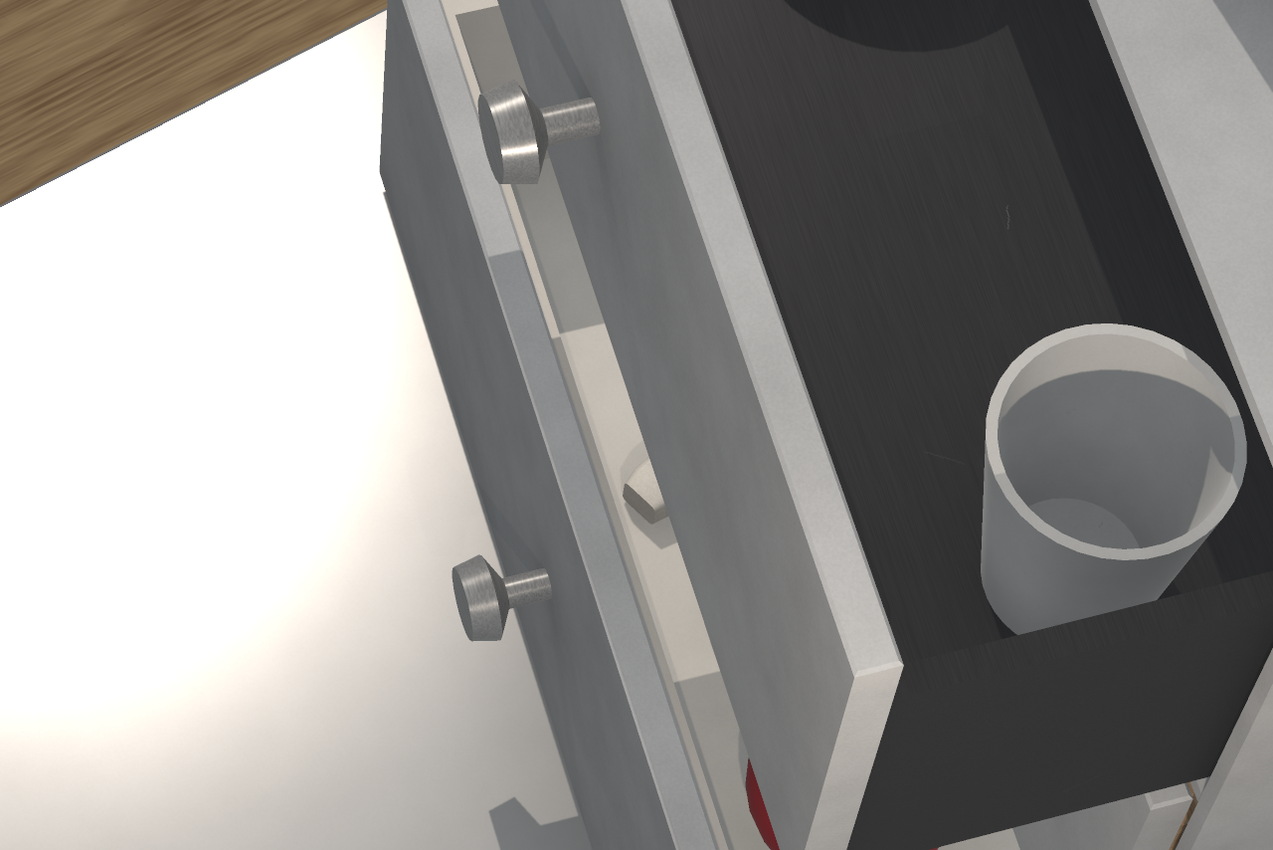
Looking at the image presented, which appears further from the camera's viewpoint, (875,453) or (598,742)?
(598,742)

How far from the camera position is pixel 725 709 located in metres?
1.53

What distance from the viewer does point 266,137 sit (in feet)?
5.34

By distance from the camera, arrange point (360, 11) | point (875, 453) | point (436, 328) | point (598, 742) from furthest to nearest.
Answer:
1. point (360, 11)
2. point (436, 328)
3. point (598, 742)
4. point (875, 453)

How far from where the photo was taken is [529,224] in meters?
1.61

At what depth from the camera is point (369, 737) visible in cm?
153.1

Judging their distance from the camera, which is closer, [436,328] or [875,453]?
[875,453]

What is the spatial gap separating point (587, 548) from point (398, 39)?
204mm

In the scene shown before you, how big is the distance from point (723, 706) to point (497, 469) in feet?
0.36

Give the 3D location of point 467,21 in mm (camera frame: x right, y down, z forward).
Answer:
(-55, -131, 1523)

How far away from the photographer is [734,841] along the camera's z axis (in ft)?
4.97

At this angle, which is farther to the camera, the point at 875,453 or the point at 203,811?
the point at 203,811

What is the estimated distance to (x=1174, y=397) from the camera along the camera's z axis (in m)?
1.19

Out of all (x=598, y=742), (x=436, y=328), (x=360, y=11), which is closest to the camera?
(x=598, y=742)

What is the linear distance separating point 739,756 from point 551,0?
37.4cm

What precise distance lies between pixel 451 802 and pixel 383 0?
1.20m

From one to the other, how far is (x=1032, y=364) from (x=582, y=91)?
0.14 m

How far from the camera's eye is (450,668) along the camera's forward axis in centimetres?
154.4

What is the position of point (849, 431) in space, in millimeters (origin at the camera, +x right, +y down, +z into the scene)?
(57, 2, 1252)

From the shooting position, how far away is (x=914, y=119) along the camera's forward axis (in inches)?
51.06

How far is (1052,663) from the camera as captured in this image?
43.61 inches

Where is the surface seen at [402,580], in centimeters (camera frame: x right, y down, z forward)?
(-7.8, 5.2, 155.7)

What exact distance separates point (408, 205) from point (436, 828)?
0.696ft
